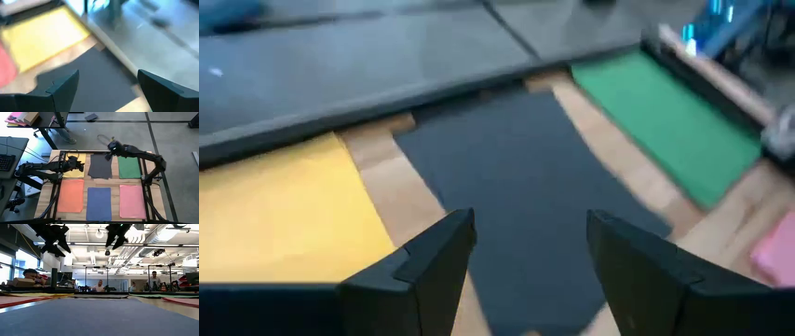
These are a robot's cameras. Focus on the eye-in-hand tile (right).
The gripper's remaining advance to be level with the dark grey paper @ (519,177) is 26.3 cm.
